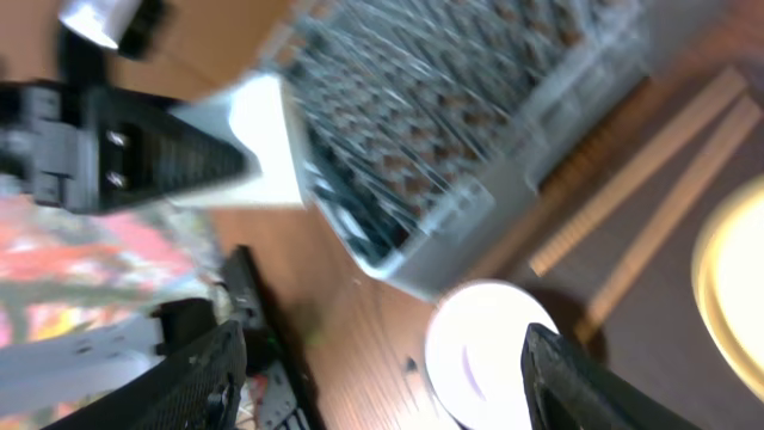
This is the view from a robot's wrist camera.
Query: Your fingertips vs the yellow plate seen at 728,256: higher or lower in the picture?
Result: Lower.
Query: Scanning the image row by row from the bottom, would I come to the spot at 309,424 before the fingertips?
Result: Yes.
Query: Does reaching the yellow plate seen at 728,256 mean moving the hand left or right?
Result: Right.
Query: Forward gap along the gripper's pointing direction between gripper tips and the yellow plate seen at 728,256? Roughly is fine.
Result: 18 cm.
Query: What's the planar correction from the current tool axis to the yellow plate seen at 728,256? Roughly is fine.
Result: 26 cm right / 8 cm down.
